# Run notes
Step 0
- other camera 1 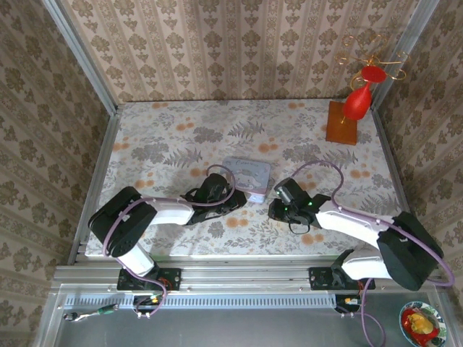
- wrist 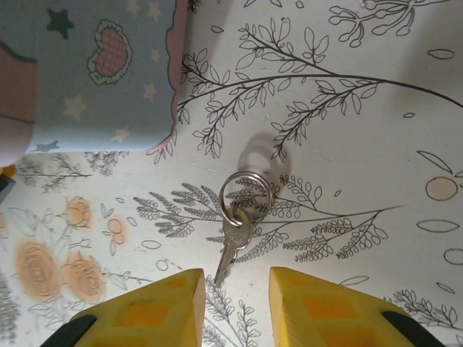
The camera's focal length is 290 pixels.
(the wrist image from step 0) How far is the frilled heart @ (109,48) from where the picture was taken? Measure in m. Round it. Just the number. 0.08
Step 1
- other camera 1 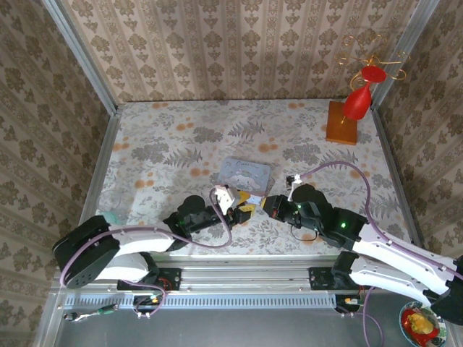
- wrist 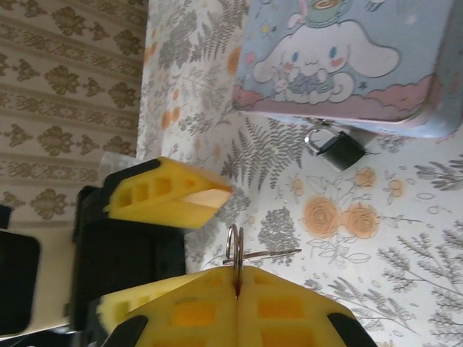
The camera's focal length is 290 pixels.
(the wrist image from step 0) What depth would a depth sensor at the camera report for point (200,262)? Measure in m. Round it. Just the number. 0.13
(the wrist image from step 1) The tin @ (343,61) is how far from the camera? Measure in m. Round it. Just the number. 0.19
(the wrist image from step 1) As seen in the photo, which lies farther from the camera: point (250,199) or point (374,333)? point (250,199)
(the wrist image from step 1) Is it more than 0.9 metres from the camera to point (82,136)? No.
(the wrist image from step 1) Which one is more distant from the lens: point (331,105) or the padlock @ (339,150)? padlock @ (339,150)
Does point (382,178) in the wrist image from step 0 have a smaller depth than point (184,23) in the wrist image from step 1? Yes.
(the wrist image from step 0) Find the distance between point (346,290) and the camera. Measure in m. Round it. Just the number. 0.07
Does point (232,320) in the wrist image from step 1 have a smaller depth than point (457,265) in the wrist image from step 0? Yes.
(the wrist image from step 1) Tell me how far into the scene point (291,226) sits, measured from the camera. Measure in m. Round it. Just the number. 0.31
